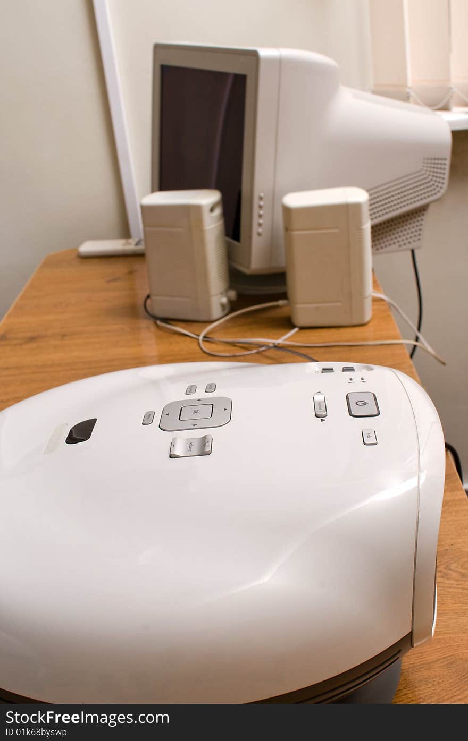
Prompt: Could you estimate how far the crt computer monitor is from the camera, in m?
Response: 1.33

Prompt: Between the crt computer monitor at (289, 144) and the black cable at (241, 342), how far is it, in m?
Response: 0.28

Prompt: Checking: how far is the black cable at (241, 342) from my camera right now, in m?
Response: 1.31

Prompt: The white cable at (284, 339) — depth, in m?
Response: 1.31

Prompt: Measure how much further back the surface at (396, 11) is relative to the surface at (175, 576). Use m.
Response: 0.90

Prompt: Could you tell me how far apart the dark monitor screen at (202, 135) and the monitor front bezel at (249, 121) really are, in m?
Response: 0.14

